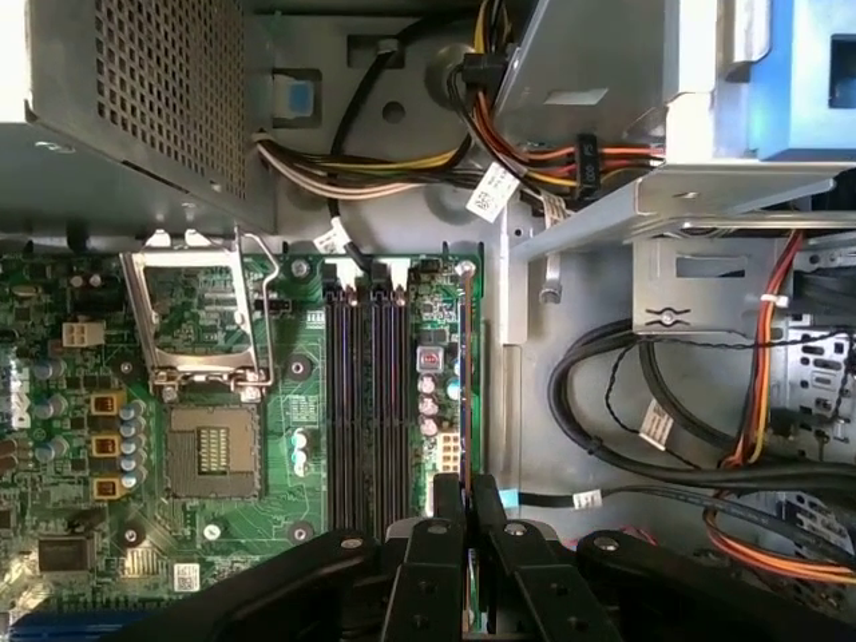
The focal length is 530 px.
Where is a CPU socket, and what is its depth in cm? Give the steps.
Pixel: (207, 454)
Endpoints: (166, 452), (258, 452)
Size in pixels = 258 - 166 = 92 px
True size ≈ 4.0 cm
Depth = focal length · true size / size in pixels = 530 · 4.0 / 92 = 23.0 cm
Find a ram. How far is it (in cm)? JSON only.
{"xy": [464, 376], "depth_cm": 22.9}
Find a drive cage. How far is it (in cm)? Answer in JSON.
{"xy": [669, 106], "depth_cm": 8.6}
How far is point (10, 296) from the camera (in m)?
0.227
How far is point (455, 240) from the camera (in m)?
0.242
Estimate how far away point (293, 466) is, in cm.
23.4
